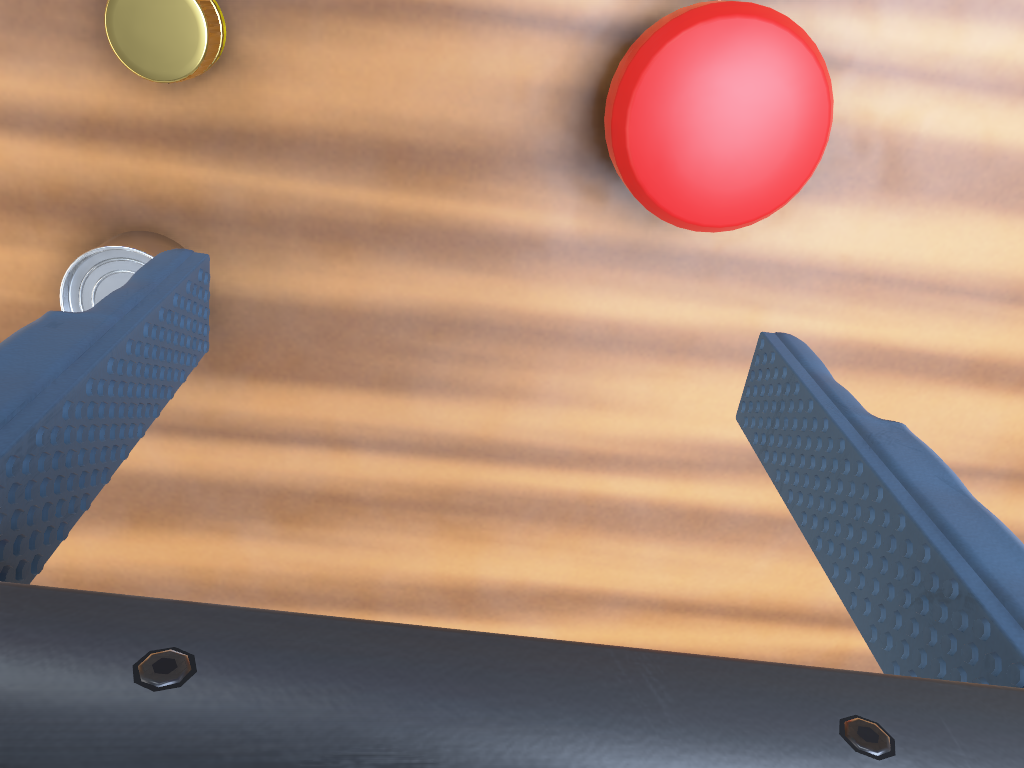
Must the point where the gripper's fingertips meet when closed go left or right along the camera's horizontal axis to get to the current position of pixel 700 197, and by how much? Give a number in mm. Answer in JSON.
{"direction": "right", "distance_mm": 70}

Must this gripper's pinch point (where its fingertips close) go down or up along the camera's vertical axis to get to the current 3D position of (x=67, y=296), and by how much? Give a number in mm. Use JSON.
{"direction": "up", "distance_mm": 22}

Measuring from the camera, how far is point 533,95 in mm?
322

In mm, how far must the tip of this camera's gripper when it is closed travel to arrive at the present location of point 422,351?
157

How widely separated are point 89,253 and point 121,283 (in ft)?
0.050

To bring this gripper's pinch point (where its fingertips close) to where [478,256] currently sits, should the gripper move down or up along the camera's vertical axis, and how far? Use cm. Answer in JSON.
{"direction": "up", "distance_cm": 4.0}

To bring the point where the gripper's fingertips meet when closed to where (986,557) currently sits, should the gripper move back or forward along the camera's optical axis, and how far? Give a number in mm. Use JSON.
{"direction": "back", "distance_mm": 82}

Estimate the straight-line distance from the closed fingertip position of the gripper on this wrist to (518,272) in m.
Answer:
0.145

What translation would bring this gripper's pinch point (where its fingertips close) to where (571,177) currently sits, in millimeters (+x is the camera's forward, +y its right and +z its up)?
(126, 29, 69)

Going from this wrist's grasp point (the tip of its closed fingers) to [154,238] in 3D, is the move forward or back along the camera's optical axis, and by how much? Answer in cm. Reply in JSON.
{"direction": "forward", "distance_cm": 12.4}

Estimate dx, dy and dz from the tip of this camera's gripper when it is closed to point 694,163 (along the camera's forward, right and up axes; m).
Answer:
(0.080, 0.067, 0.062)

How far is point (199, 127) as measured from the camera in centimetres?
32.2

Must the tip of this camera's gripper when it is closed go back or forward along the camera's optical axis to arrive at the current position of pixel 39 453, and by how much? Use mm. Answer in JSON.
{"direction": "back", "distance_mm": 85}

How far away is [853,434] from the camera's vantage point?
0.527 feet

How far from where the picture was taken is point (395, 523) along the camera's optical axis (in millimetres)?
395

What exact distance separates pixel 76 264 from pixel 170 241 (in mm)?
35

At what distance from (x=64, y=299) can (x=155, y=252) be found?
38 millimetres

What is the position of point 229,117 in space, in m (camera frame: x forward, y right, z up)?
(0.321, -0.104, 0.098)

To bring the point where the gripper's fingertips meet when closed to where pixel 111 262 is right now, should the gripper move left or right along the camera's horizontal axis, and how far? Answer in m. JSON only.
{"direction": "left", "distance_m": 0.141}

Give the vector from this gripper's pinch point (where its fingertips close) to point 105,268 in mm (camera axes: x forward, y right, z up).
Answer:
(113, -144, 32)
